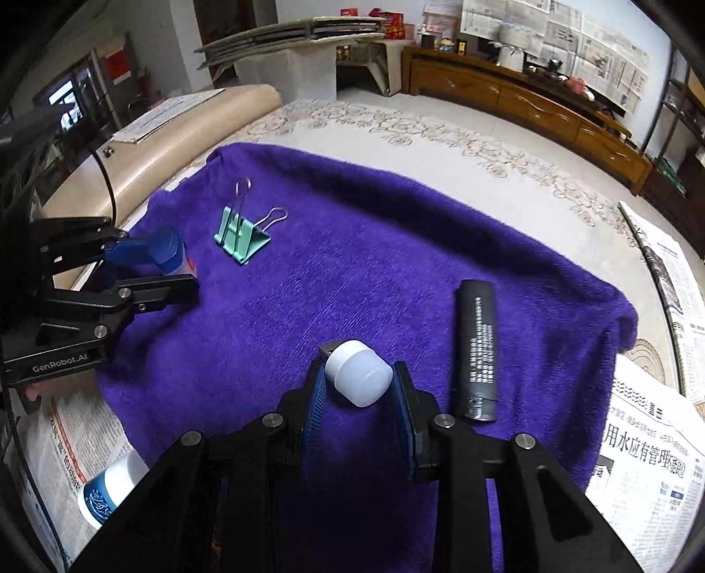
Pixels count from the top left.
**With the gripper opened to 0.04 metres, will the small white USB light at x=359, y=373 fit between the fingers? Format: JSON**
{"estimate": true}

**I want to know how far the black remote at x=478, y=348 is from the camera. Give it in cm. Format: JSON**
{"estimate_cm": 12.4}

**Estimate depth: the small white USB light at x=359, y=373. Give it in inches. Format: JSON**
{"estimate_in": 4.2}

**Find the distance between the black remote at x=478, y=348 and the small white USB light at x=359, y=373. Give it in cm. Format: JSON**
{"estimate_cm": 6.2}

